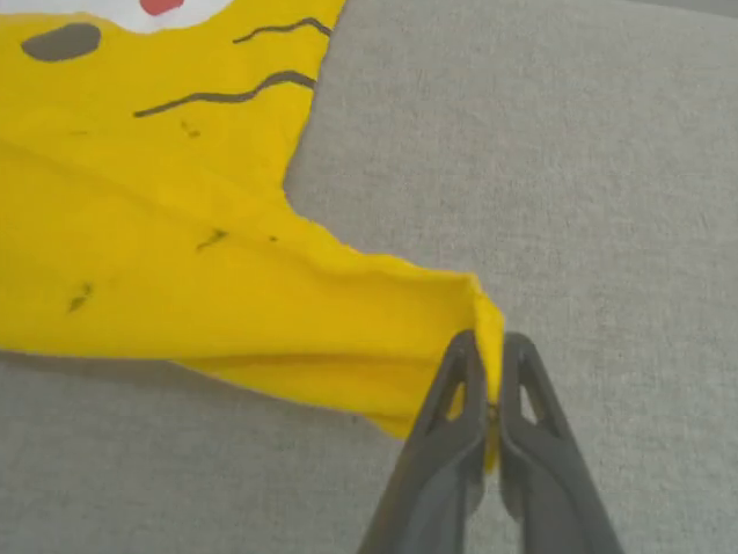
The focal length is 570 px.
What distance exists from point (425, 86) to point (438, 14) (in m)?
0.062

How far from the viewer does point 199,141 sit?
9.14 inches

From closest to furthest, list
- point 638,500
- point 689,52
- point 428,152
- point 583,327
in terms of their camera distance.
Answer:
point 638,500 → point 583,327 → point 428,152 → point 689,52

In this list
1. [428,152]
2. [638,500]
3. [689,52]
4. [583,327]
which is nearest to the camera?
[638,500]

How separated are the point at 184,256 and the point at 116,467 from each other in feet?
0.213

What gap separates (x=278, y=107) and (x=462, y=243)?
96 millimetres

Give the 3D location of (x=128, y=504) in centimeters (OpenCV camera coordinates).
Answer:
(-6.8, 6.5, 17.4)

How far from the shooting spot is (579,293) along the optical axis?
0.692ft

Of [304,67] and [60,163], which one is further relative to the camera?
[304,67]

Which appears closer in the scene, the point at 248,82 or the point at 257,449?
the point at 257,449

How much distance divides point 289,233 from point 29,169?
98mm

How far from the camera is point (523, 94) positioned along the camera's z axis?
271 mm

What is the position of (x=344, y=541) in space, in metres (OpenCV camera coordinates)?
(-0.007, 0.078, 0.169)

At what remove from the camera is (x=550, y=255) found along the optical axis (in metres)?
0.220

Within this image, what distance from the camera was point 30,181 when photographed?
213 mm

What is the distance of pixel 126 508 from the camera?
6.83 inches

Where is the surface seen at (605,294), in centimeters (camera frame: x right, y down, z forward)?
(9.1, 0.7, 21.1)

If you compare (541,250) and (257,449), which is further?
(541,250)

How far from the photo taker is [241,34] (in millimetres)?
270

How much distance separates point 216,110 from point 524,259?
0.446 ft

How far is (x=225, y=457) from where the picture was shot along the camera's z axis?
0.180 m

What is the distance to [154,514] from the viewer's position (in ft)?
0.567

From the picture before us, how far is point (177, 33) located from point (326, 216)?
0.114 meters
